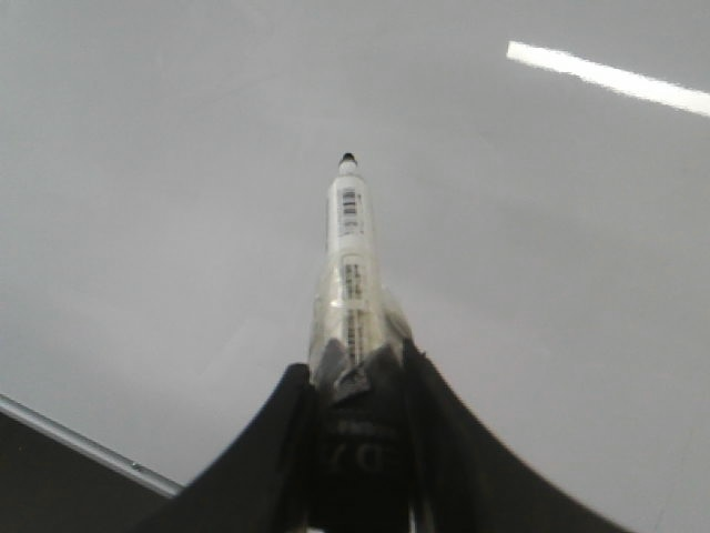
which one closer to camera, pixel (302, 389) or pixel (668, 379)? pixel (302, 389)
Out of pixel (83, 359) and pixel (632, 376), which is closer in? pixel (632, 376)
Looking at this photo, is pixel (344, 42) or pixel (115, 108) farther from where the picture was taken? pixel (115, 108)
Work out how far pixel (302, 389) is from pixel (668, 379). about 10.9 in
Camera-to-pixel (503, 340) range? about 12.8 in
Pixel (344, 42) to pixel (115, 108), how far? about 6.5 in
